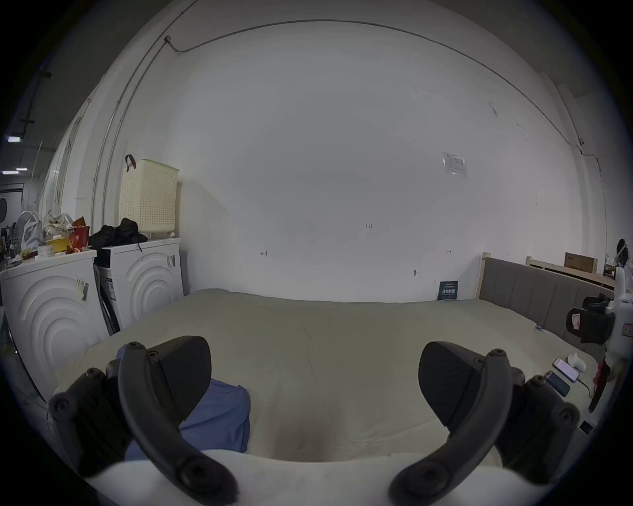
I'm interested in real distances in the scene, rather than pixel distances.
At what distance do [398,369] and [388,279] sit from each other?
2.342 ft

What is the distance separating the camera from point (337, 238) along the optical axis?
112.0 centimetres

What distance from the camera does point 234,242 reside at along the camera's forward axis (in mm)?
1152

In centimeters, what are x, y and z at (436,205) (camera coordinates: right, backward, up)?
(80.5, -106.7, 32.8)

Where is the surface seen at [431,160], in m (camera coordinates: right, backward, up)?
(0.790, -1.028, 0.645)

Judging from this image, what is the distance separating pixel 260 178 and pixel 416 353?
1226 mm

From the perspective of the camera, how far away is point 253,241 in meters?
1.145

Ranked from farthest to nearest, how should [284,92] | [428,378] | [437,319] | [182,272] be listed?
[182,272]
[284,92]
[437,319]
[428,378]

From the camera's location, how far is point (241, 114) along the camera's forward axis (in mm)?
1032

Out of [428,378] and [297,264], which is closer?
[428,378]

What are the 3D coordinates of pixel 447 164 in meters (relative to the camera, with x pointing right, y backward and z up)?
(0.932, -1.023, 0.640)

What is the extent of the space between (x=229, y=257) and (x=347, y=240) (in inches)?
30.77

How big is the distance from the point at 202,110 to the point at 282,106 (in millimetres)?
706

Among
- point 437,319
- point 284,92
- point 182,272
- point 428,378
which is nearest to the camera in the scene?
point 428,378

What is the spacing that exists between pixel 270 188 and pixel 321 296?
0.746 m

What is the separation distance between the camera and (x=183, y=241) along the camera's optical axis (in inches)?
46.01

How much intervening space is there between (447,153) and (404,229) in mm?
696

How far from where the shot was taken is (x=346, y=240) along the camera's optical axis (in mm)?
1118

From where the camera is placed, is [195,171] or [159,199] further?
[195,171]

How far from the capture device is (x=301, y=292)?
116.7 centimetres

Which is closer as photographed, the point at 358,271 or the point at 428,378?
the point at 428,378

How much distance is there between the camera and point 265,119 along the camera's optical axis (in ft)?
3.394

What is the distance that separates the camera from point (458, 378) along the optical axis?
0.154ft
